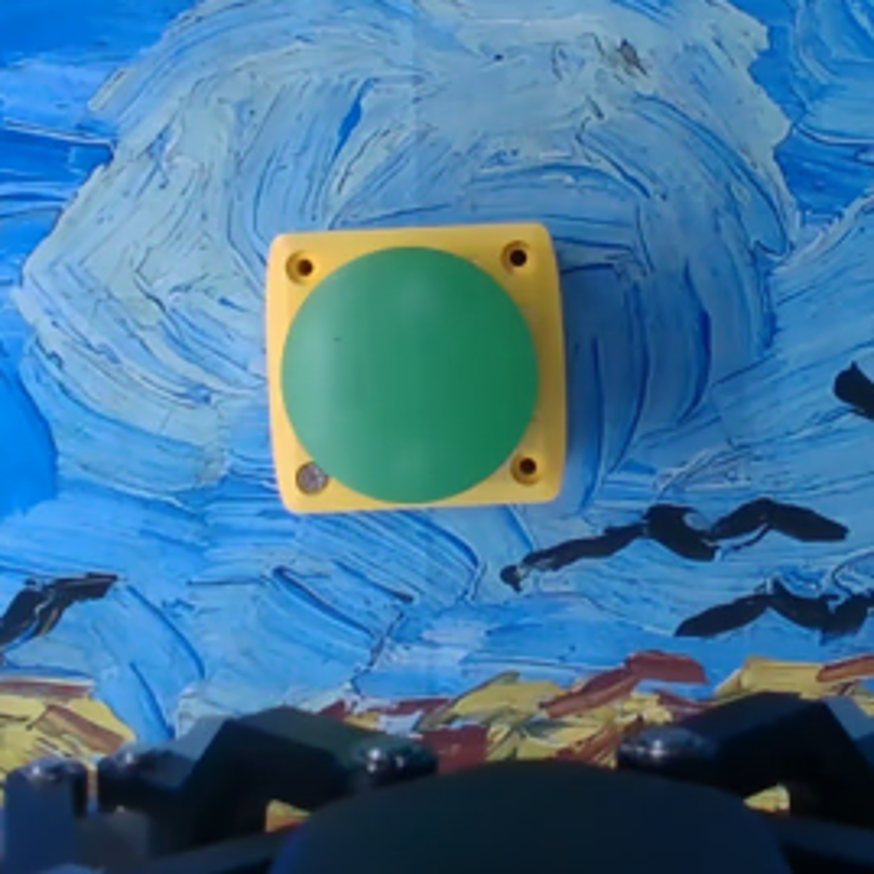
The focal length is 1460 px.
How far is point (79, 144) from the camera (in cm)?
42.4
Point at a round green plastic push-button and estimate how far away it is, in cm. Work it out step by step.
Location: (407, 349)
Edge pixels: (352, 488), (465, 262)
Apparent span = √((465 - 352)² + (488 - 262)²) = 253 px
Physical span ≈ 5.9 cm
Depth = focal length · physical span / apparent span = 1460 · 5.9 / 253 = 34.0 cm
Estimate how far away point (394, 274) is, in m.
0.340
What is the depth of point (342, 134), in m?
0.425
